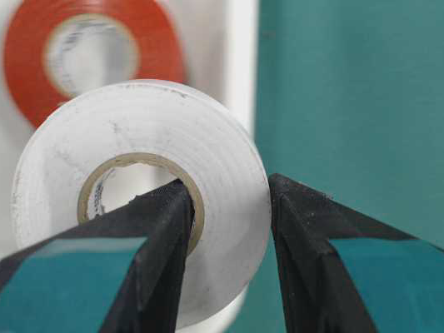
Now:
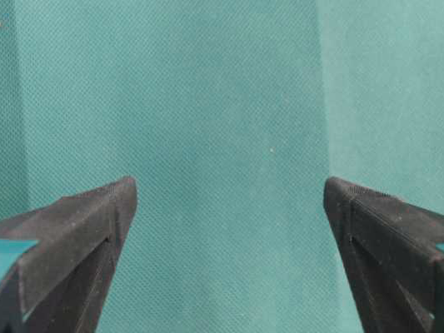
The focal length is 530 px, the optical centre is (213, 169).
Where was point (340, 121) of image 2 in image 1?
out of view
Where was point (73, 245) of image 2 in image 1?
on the gripper
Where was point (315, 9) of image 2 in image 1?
out of view
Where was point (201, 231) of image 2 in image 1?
hidden
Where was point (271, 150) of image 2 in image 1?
out of view
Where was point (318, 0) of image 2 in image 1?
out of view
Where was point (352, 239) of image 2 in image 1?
on the gripper
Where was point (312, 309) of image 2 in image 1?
out of view
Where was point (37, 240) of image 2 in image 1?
on the gripper
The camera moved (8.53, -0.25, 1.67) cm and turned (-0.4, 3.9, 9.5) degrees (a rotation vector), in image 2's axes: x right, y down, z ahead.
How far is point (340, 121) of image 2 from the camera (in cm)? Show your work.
Match in image 1: out of view, so can't triangulate
Depth ~ 22.0 cm
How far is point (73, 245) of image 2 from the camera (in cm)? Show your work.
Match in image 1: it moves with the camera, so can't triangulate
Depth ~ 11.8 cm
